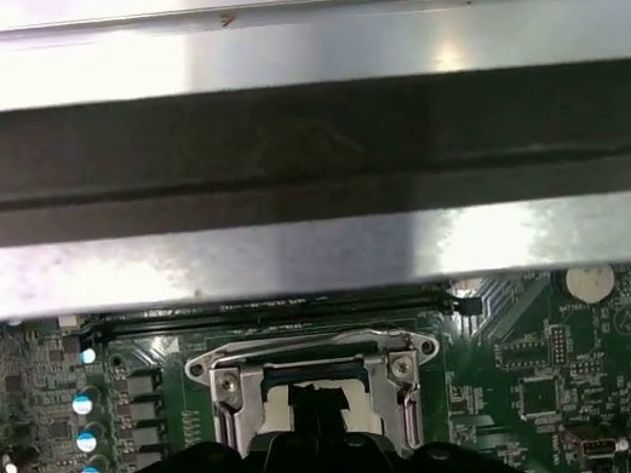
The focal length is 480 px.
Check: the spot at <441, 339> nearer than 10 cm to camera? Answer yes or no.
no
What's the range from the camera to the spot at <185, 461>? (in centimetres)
It's 10 cm away.
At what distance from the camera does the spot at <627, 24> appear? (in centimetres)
Close to 21 cm.
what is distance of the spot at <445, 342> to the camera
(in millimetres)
Close to 202 mm.
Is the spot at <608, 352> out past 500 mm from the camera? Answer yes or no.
no
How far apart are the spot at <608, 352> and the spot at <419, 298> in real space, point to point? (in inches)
My estimate is 3 in.
